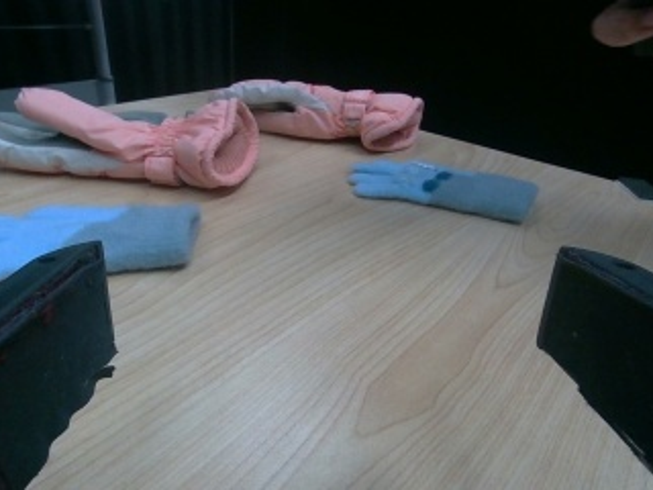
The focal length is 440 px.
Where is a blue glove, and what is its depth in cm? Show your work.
Position in the image: (494, 197)
Edges: (352, 173), (531, 203)
Span in the image = sqrt((531 - 352)**2 + (203 - 173)**2) = 181 px
Real span ~ 13.2 cm
Depth = focal length * real span / span in the image = 440 * 13.2 / 181 = 32.1 cm
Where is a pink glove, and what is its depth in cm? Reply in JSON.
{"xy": [198, 150], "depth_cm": 29.1}
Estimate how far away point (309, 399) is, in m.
0.165
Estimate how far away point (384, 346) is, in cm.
19.2
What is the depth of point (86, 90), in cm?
169.9
